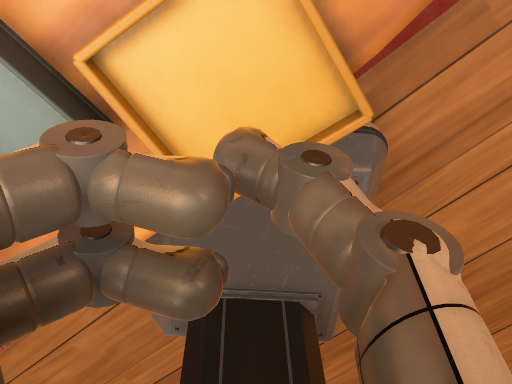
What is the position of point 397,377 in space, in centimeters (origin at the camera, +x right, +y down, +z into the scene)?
(2.0, 2.6, 6.3)

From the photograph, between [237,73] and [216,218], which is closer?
[216,218]

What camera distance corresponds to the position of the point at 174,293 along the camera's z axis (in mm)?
92

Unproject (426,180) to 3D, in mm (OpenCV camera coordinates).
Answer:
(434, -29, 1149)

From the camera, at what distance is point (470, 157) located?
1118 mm

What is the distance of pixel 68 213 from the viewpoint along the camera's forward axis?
0.083 meters

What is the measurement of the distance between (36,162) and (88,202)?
0.040ft

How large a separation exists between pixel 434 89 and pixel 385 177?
0.241 m

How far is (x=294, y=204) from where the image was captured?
0.341 ft

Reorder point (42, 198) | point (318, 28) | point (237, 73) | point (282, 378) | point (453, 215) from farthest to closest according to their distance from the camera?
point (453, 215), point (282, 378), point (237, 73), point (318, 28), point (42, 198)

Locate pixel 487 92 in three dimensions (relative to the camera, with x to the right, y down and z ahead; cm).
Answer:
(52.8, -22.7, 103.1)

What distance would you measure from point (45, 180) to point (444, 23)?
103.5 centimetres

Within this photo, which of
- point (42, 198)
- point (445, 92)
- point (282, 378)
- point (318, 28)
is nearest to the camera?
point (42, 198)

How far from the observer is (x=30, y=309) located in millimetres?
88

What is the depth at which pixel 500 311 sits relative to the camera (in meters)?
1.402

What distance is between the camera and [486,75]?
3.314ft

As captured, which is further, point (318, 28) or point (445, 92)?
point (445, 92)

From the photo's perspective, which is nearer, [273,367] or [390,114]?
[273,367]

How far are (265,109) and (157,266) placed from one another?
0.571 ft

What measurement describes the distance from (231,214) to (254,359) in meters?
0.274

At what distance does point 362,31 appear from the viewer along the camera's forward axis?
0.238m

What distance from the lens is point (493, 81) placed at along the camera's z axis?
1018mm

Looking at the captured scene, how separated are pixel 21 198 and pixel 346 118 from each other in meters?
0.204
